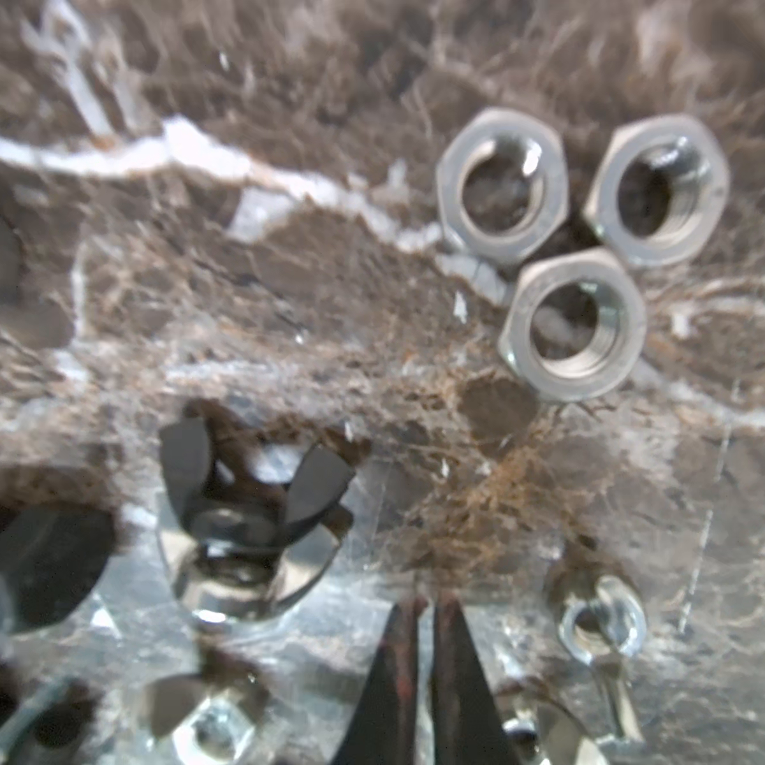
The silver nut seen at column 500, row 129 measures 2.2 cm across.
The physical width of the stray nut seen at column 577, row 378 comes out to 2.5 cm.
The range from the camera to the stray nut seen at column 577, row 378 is 7.6 cm.
